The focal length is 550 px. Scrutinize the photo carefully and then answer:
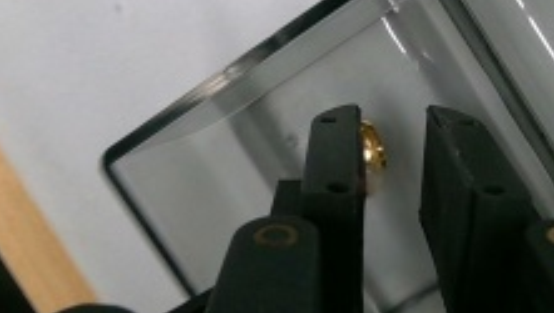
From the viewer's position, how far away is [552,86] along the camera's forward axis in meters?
0.110

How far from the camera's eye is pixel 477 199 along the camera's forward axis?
71mm

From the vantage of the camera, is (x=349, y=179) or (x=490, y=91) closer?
(x=349, y=179)

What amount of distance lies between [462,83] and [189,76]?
2.45 inches

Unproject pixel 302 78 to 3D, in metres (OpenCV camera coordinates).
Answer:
(0.006, -0.018, 0.123)

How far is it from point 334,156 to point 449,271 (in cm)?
2.5

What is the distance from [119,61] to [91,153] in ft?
0.079

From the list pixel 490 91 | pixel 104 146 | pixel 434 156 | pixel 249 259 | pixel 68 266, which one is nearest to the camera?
pixel 249 259

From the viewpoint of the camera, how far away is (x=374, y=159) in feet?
0.394

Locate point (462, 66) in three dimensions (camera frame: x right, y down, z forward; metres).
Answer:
(0.040, -0.020, 0.114)

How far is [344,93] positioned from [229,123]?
0.091 feet

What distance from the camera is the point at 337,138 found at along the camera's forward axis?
0.091 metres

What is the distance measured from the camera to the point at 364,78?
0.120 meters

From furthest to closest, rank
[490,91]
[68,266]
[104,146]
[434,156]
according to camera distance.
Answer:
[68,266] > [104,146] > [490,91] > [434,156]

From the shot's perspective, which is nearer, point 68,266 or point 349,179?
point 349,179

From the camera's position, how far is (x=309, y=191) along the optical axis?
0.254 ft

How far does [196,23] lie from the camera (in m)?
0.127

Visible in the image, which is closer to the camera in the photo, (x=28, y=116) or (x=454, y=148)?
(x=454, y=148)

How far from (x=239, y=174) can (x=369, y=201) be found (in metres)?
0.031

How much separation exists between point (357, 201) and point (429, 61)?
0.052 m

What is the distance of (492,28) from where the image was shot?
111 millimetres

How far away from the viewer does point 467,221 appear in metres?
0.072

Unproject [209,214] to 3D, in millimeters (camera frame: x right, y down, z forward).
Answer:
(-16, 14, 134)
